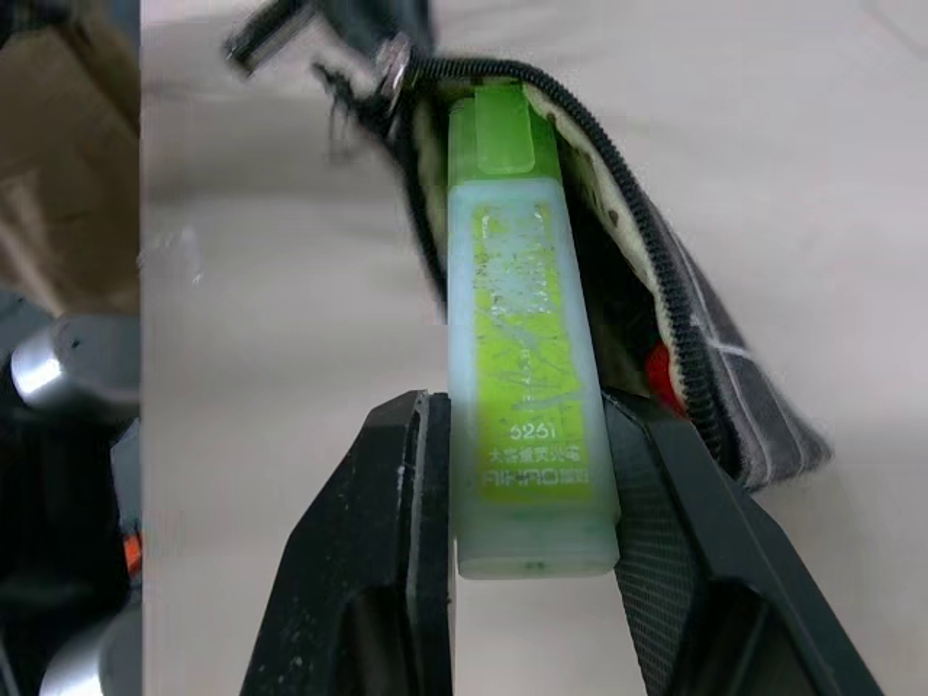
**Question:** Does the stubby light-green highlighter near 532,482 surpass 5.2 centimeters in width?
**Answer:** No

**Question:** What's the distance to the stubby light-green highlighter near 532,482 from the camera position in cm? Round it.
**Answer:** 8 centimeters

